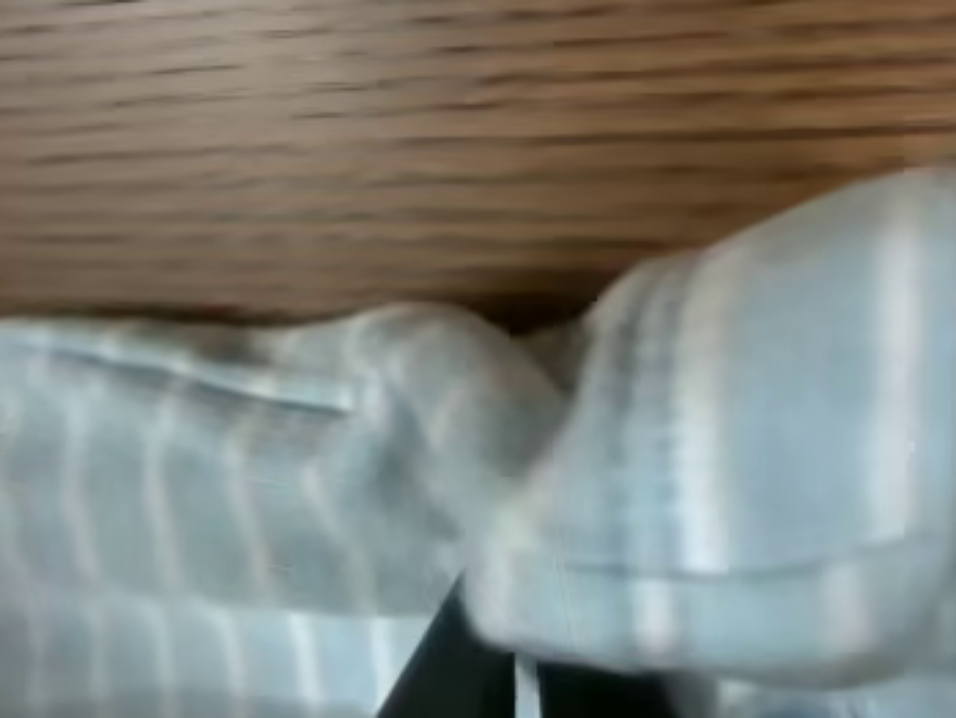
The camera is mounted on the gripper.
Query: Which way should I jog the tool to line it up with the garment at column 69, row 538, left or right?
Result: Left
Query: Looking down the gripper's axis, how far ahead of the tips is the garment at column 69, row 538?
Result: 0.6 in
